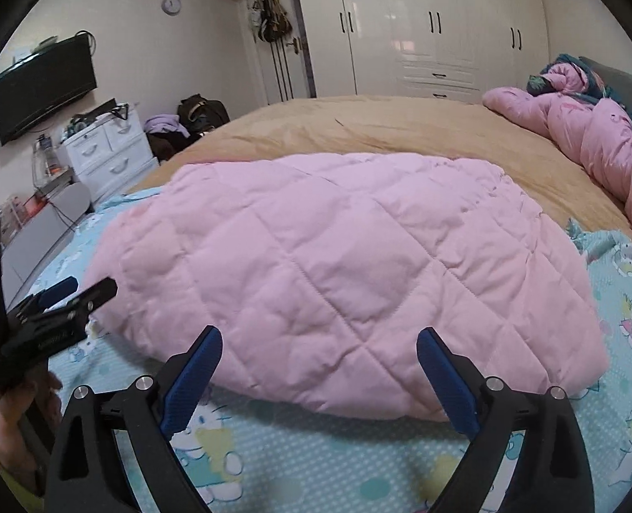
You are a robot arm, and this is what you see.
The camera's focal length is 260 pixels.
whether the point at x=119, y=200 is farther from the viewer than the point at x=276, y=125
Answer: No
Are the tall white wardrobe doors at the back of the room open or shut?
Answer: Shut
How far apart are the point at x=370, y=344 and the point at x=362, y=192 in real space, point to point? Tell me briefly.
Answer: Looks like 5.0 inches.
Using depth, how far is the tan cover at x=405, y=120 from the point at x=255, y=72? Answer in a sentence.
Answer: That's roughly 111.0 inches.
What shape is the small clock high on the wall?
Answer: The clock is round.
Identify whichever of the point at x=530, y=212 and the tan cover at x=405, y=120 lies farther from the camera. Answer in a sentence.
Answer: The farther one is the tan cover at x=405, y=120.
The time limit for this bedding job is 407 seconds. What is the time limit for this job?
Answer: 407 seconds
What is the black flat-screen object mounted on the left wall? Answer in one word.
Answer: TV
